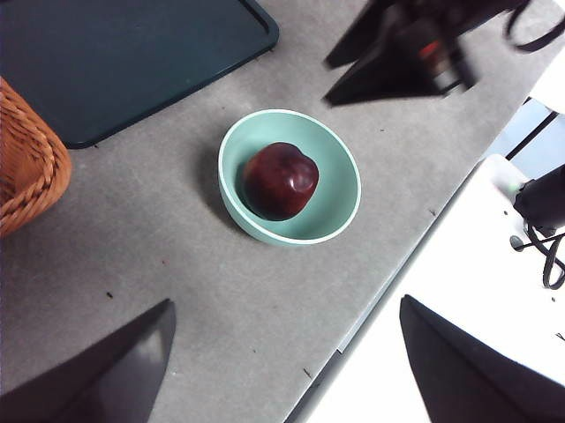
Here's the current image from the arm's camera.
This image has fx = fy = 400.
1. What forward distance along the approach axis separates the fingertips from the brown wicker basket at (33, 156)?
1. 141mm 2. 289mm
1
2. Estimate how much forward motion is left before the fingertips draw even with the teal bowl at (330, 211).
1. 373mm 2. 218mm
2
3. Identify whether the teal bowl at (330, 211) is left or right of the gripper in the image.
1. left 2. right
2
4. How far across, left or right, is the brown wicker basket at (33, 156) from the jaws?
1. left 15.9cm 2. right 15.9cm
1
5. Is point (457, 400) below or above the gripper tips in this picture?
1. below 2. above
1
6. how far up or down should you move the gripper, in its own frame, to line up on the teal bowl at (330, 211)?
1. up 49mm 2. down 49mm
2
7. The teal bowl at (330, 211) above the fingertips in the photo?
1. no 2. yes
2
